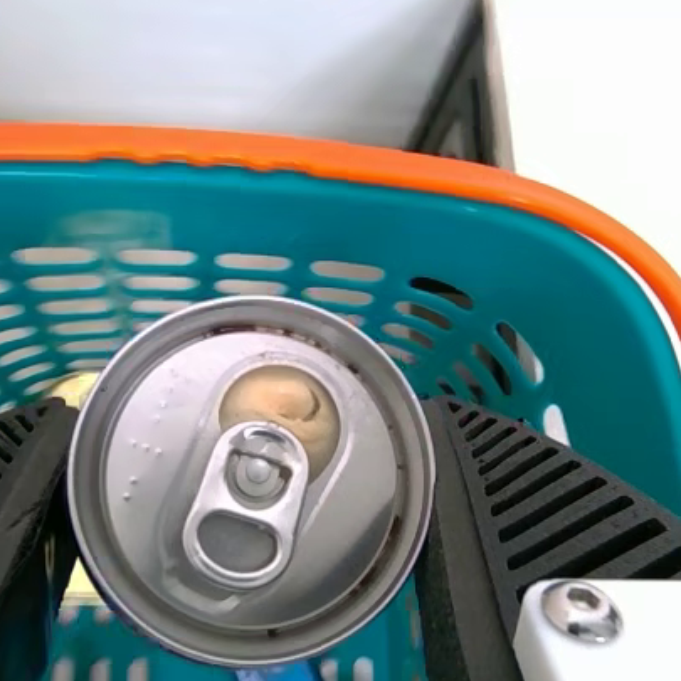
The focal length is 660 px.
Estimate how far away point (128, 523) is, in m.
0.100
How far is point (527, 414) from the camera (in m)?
0.226
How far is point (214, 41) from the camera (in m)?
0.322
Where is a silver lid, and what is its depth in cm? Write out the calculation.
Pixel: (152, 501)
Endpoints: (251, 296), (251, 665)
Apparent size = 665 - 296 = 369 px
Actual size: about 5.6 cm
Distance from the camera = focal length * actual size / apparent size = 660 * 5.6 / 369 = 10.0 cm
